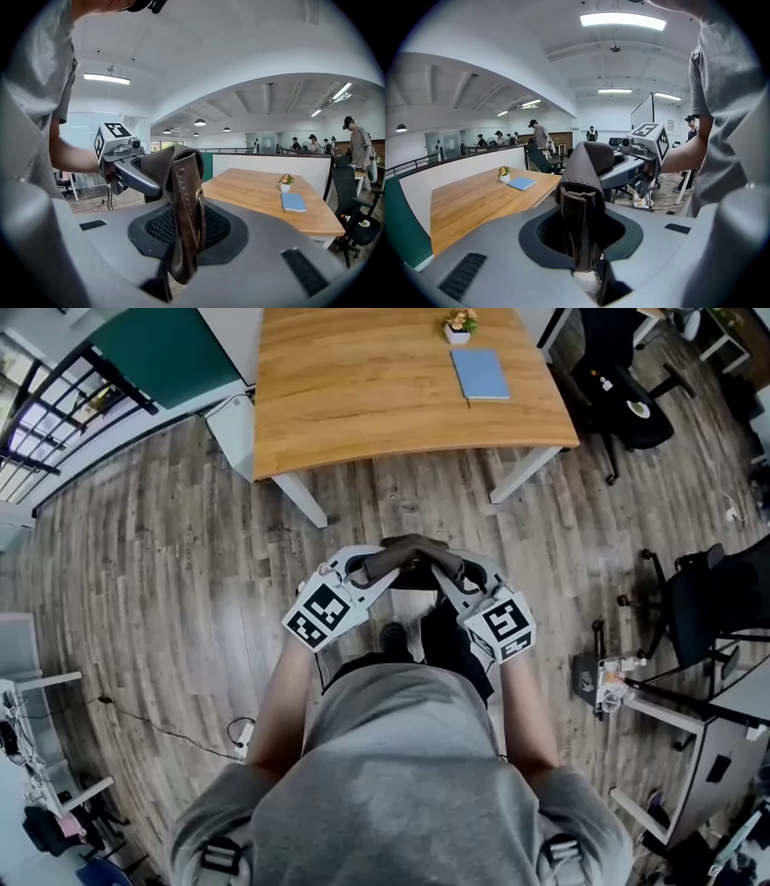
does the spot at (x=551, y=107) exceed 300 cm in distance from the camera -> Yes.
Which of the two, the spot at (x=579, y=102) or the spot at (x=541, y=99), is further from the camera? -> The spot at (x=579, y=102).
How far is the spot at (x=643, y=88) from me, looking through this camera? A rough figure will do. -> 295 cm.
